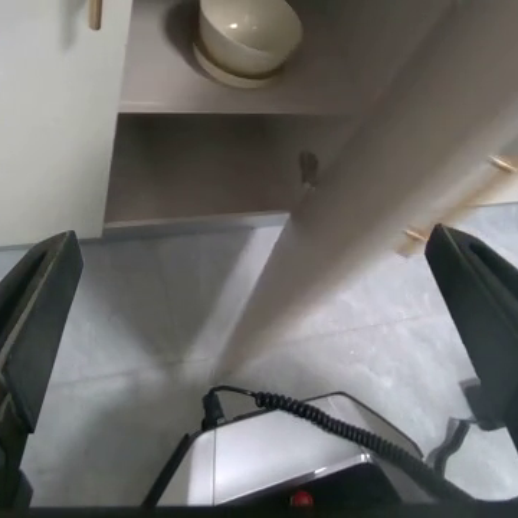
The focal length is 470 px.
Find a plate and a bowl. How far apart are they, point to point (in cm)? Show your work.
Plate: at (226, 75), depth ≈ 64.6 cm
Bowl: at (249, 29), depth ≈ 66.5 cm
Offset across the image ≈ 8.2 cm
Depth offset = 66.5 − 64.6 = 1.9 cm
Straight-line distance = √(offset across the image² + depth offset²) = √(8.2² + 1.9²) = 8.4 cm
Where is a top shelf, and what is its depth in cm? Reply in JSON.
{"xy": [158, 79], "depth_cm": 63.1}
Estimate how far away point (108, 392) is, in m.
0.841
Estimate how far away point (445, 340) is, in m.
1.103
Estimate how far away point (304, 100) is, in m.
0.678
